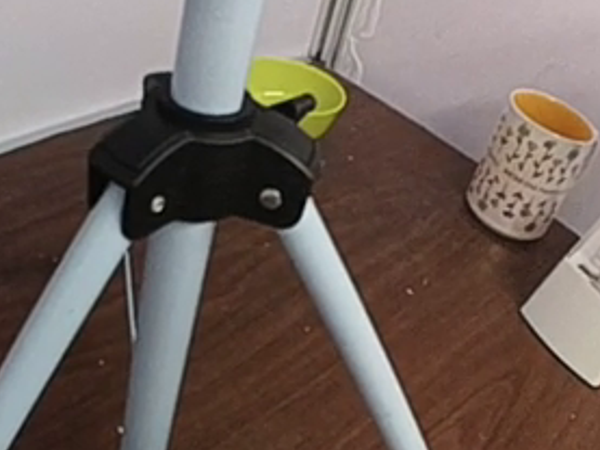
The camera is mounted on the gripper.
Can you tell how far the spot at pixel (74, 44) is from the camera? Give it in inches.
The spot at pixel (74, 44) has a depth from the camera of 24.6 in.
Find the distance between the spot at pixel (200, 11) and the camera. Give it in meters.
The z-distance from the camera to the spot at pixel (200, 11) is 0.168 m.
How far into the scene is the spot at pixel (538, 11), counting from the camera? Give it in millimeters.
In this image, the depth of the spot at pixel (538, 11) is roughly 750 mm.
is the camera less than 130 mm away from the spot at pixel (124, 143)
no
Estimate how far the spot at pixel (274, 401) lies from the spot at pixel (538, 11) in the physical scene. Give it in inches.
A string stretched from the spot at pixel (538, 11) to the spot at pixel (274, 401) would measure 20.9 in.
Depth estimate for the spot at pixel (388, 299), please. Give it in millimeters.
The spot at pixel (388, 299) sits 565 mm from the camera.
